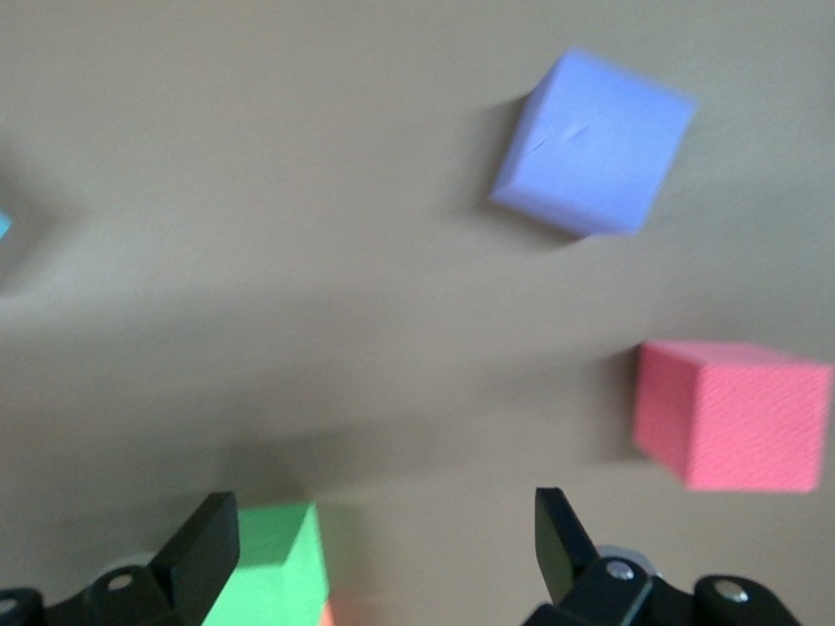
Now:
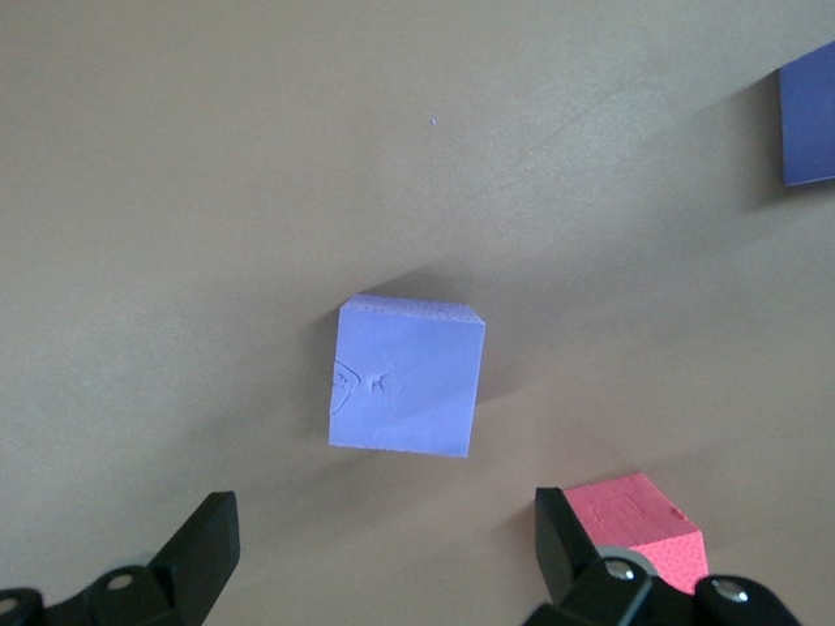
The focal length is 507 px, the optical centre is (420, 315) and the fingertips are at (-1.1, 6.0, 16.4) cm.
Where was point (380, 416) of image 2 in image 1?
[568, 168]
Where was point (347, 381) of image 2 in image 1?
[547, 127]
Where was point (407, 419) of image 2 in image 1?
[592, 180]
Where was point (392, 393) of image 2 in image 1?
[585, 150]
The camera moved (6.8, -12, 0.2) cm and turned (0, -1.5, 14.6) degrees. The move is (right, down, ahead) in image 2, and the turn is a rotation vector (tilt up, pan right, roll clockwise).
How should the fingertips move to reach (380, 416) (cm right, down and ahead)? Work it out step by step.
Match in image 1: (568, 168)
Lens distortion: small
Corrected for the turn = (568, 168) rotated by (0, 1.5, -14.6) degrees = (540, 132)
Parallax in y = 132 − 416 = -284 px
Pixels from centre = 132 − 315 = -183 px
Depth = (focal length × move down − pixels from centre × move ahead) / parallax = (507 × (-12) − (-183) × 0.2) / (-284) = (-6084 − (-36.6)) / (-284) = -6047.4 / (-284) = 21.3 cm
Right of the camera = (x − centre x) × depth / focal length = (380 − 420) × 21.3 / 507 = -1.7 cm
Down from the camera = (y − centre y) × depth / focal length = (416 − 315) × 21.3 / 507 = 4.2 cm
Offset = (right, down, depth) − fingertips = (-1.7, 4.2, 21.3) − (-1.1, 6.0, 16.4) = (-0.6, -1.8, 4.9) cm
If I closed now, would that point be between the fingertips? no
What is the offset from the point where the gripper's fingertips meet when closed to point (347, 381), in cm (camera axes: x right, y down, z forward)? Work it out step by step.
Match in image 1: (547, 127)
Lens distortion: small
Corrected for the turn = (547, 127) rotated by (0, 1.5, -14.6) degrees = (509, 98)
Parallax in y = 98 − 381 = -283 px
Pixels from centre = 98 − 315 = -217 px
Depth = (focal length × move down − pixels from centre × move ahead) / parallax = (507 × (-12) − (-217) × 0.2) / (-283) = (-6084 − (-43.4)) / (-283) = -6040.6 / (-283) = 21.3 cm
Right of the camera = (x − centre x) × depth / focal length = (347 − 420) × 21.3 / 507 = -3.1 cm
Down from the camera = (y − centre y) × depth / focal length = (381 − 315) × 21.3 / 507 = 2.8 cm
Offset = (right, down, depth) − fingertips = (-3.1, 2.8, 21.3) − (-1.1, 6.0, 16.4) = (-2.0, -3.2, 4.9) cm
If I closed now, would that point be between the fingertips? no
